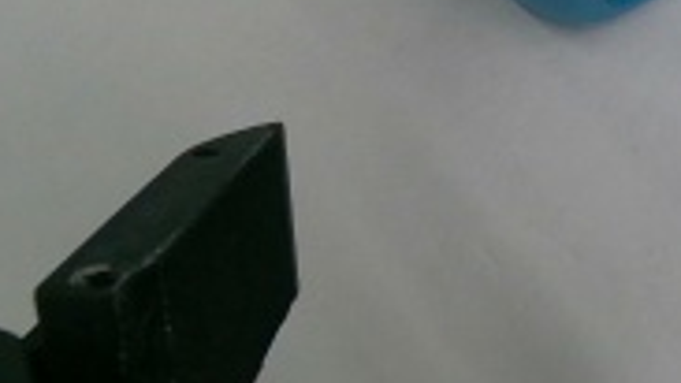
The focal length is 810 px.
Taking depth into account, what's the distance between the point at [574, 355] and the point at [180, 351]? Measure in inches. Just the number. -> 4.3
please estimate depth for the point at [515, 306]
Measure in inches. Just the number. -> 6.6
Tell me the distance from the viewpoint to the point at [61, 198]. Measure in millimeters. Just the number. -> 194
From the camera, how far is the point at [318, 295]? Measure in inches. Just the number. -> 7.0
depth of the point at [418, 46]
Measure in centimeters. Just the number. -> 18.6
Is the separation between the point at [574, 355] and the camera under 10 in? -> yes
